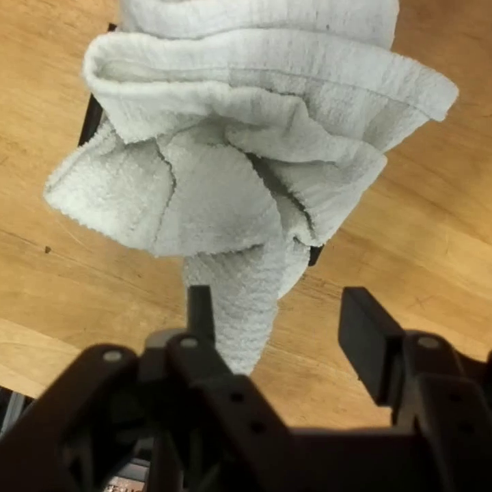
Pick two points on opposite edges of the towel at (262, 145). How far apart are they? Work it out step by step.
Physical size ~ 13.1 cm
Edges: (111, 30), (350, 212)
Size in the image = sqrt((350 - 111)**2 + (212 - 30)**2) = 300 px
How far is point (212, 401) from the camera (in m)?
0.09
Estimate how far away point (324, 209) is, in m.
0.23
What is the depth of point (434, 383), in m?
0.10
